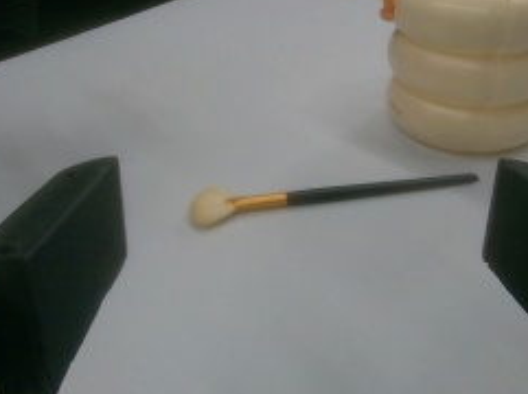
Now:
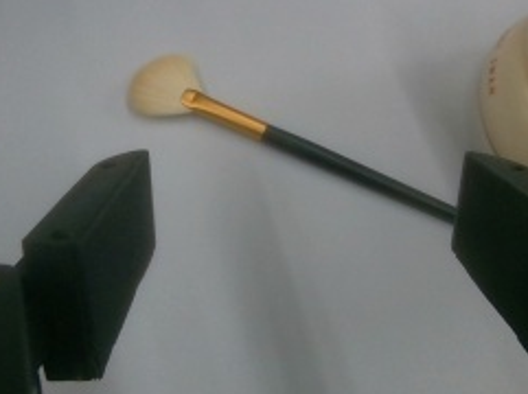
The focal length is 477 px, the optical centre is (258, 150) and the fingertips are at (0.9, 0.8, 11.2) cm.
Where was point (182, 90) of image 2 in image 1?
[223, 201]
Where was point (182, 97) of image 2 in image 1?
[225, 203]
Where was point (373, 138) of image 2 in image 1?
[351, 172]
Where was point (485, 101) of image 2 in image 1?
[398, 120]
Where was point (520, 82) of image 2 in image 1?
[411, 98]
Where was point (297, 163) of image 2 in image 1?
[317, 206]
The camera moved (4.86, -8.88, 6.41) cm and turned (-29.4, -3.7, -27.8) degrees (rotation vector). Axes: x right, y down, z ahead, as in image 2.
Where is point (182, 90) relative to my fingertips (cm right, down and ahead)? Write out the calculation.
Same point in image 1: (223, 201)
Lens distortion: small
Corrected for the turn = (223, 201) rotated by (29.4, 3.7, 27.8) degrees = (293, -62)
Parallax in y = -62 - 90 = -152 px
Pixels from centre = -62 - 150 = -212 px
Depth = (focal length * move down - pixels from centre * move ahead) / parallax = (477 * (-8.88) - (-212) * 6.41) / (-152) = (-4235.76 - (-1358.92)) / (-152) = -2876.84 / (-152) = 18.9 cm
Right of the camera = (x - centre x) * depth / focal length = (182 - 258) * 18.9 / 477 = -3.0 cm
Down from the camera = (y - centre y) * depth / focal length = (90 - 150) * 18.9 / 477 = -2.4 cm
From the fingertips = (right, down, depth) - fingertips = (-3.0, -2.4, 18.9) - (0.9, 0.8, 11.2) = (-3.9, -3.2, 7.7) cm
If I closed now, would that point be between the fingertips? no
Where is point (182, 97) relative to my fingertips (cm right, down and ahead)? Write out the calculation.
Same point in image 1: (225, 203)
Lens distortion: small
Corrected for the turn = (225, 203) rotated by (29.4, 3.7, 27.8) degrees = (294, -59)
Parallax in y = -59 - 97 = -156 px
Pixels from centre = -59 - 150 = -209 px
Depth = (focal length * move down - pixels from centre * move ahead) / parallax = (477 * (-8.88) - (-209) * 6.41) / (-156) = (-4235.76 - (-1339.69)) / (-156) = -2896.07 / (-156) = 18.6 cm
Right of the camera = (x - centre x) * depth / focal length = (182 - 258) * 18.6 / 477 = -3.0 cm
Down from the camera = (y - centre y) * depth / focal length = (97 - 150) * 18.6 / 477 = -2.1 cm
From the fingertips = (right, down, depth) - fingertips = (-3.0, -2.1, 18.6) - (0.9, 0.8, 11.2) = (-3.9, -2.9, 7.4) cm
If I closed now, would that point be between the fingertips? no
